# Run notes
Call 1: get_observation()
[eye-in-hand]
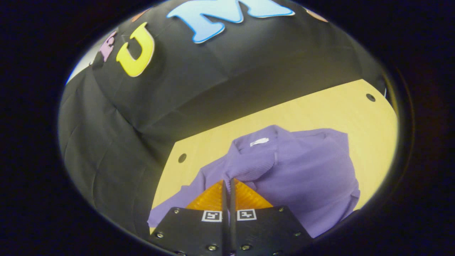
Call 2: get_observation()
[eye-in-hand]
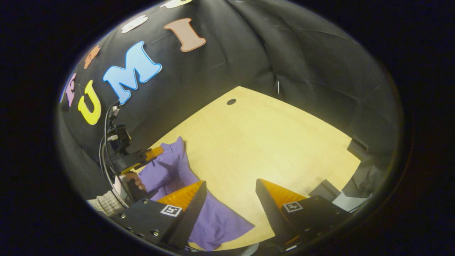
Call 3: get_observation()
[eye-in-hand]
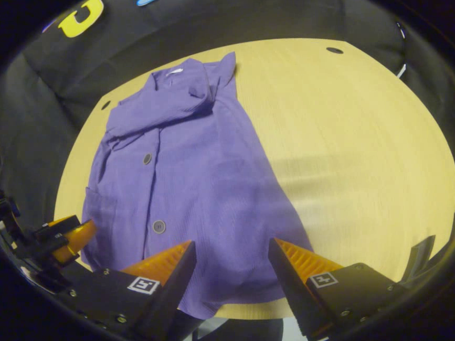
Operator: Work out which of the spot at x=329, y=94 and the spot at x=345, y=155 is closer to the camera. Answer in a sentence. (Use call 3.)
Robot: The spot at x=345, y=155 is closer to the camera.
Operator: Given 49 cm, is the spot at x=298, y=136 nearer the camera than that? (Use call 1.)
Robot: yes
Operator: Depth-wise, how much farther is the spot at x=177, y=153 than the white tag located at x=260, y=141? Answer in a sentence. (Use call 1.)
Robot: I'd say 22.3 cm.
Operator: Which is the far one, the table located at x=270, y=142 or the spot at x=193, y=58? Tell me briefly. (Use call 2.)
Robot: Probably the spot at x=193, y=58.
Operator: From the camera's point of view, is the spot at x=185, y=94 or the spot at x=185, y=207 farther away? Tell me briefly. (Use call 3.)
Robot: The spot at x=185, y=94, by depth.
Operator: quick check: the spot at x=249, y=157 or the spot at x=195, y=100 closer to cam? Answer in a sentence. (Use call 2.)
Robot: The spot at x=249, y=157 is nearer the lens.
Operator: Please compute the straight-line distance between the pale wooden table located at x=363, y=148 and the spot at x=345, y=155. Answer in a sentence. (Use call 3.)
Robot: The distance is about 3.8 cm.
